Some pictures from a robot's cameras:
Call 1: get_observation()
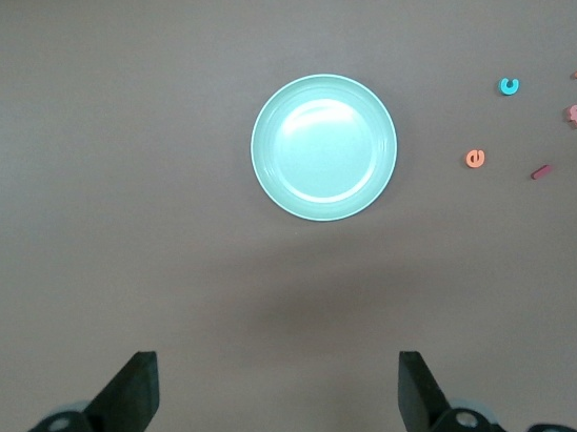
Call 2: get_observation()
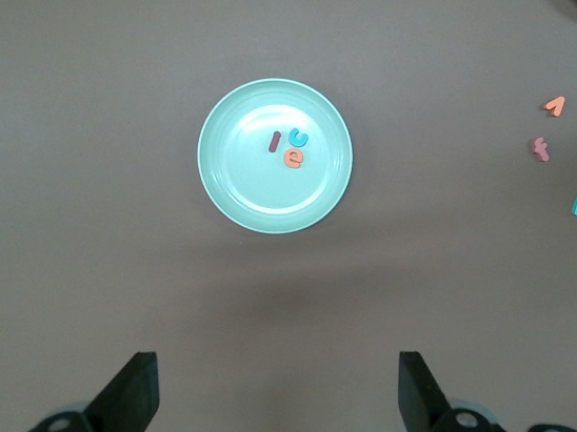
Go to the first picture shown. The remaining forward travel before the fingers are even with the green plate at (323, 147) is 0.42 m.
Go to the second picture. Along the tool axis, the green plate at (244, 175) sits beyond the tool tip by 0.38 m.
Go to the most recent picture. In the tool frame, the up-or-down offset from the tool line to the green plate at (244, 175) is 0.07 m up.
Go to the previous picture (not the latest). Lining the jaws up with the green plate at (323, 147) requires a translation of 0.04 m right and 0.11 m up.
